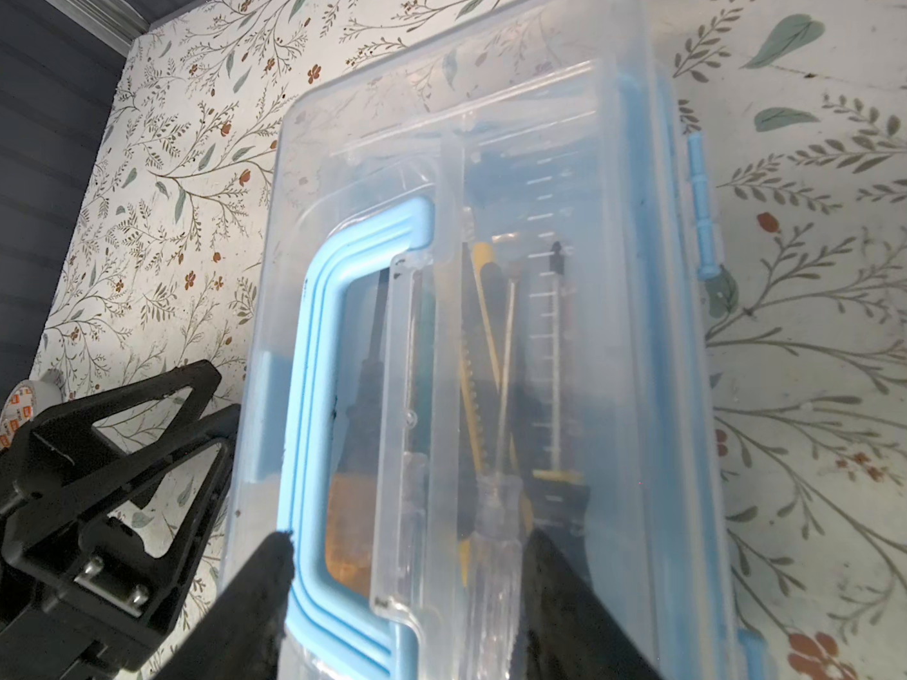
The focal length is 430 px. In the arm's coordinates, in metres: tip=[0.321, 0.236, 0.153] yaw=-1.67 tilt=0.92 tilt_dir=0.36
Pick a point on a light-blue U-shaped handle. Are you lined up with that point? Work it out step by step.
Light-blue U-shaped handle: pixel (364, 645)
Spot straight below the gripper: (552, 506)
Error right in the image ≈ -0.025 m
Error up in the image ≈ -0.025 m
Image right, in the arm's axes = (cos(yaw), sin(yaw)) = (cos(-1.67), sin(-1.67)) = (-0.099, -0.995)
Image up, in the arm's axes = (-sin(yaw), cos(yaw)) = (0.995, -0.099)
Move = error right * image right + error up * image up = -0.025 * (-0.099, -0.995) + (-0.025) * (0.995, -0.099) = (-0.022, 0.027) m
Target = tip + move = (0.321, 0.236) + (-0.022, 0.027) = (0.299, 0.263) m
Length of the move = sqrt((-0.022)^2 + 0.027^2) = 0.035 m
Lined up (within 0.02 m)? 0.035 >= 0.02, so no
